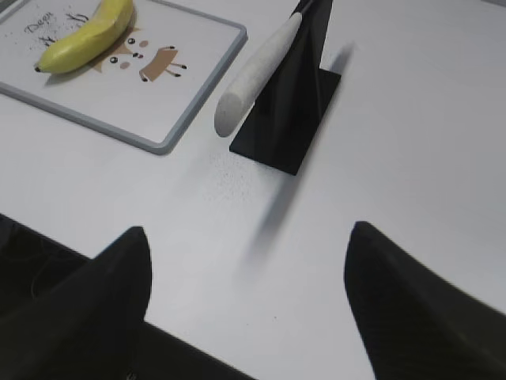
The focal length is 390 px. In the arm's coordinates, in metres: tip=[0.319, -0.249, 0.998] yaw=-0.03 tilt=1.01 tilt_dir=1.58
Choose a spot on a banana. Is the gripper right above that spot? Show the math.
Banana: pixel (74, 51)
Going straight down, the gripper lands at: (268, 365)
Gap right in the picture ≈ -0.209 m
Gap up in the picture ≈ 0.328 m
Picture right, in the arm's axes = (cos(yaw), sin(yaw)) = (cos(-0.03), sin(-0.03)) = (1.000, -0.030)
Picture up, in the arm's axes = (-sin(yaw), cos(yaw)) = (0.030, 1.000)
Move = gap right * picture right + gap up * picture up = -0.209 * (1.000, -0.030) + 0.328 * (0.030, 1.000) = (-0.199, 0.334) m
New position = tip + move = (0.319, -0.249) + (-0.199, 0.334) = (0.120, 0.085) m
Distance to move = sqrt((-0.199)^2 + 0.334^2) = 0.389 m
Lined up (within 0.02 m)? 0.389 >= 0.02, so no
